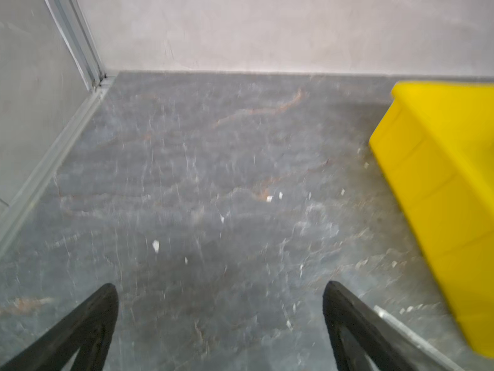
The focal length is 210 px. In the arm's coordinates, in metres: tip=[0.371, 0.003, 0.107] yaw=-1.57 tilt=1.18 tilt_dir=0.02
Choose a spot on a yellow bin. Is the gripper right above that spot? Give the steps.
Yellow bin: pixel (445, 142)
Spot straight below the gripper: (222, 335)
Gap right in the picture ≈ 0.190 m
Gap up in the picture ≈ 0.115 m
Picture right, in the arm's axes = (cos(yaw), sin(yaw)) = (cos(-1.57), sin(-1.57)) = (0.001, -1.000)
Picture up, in the arm's axes = (-sin(yaw), cos(yaw)) = (1.000, 0.001)
Move = gap right * picture right + gap up * picture up = 0.190 * (0.001, -1.000) + 0.115 * (1.000, 0.001) = (0.115, -0.190) m
Goal = tip + move = (0.371, 0.003) + (0.115, -0.190) = (0.486, -0.187) m
Length of the move = sqrt(0.115^2 + (-0.190)^2) = 0.222 m
Lined up (within 0.02 m)? 0.222 >= 0.02, so no
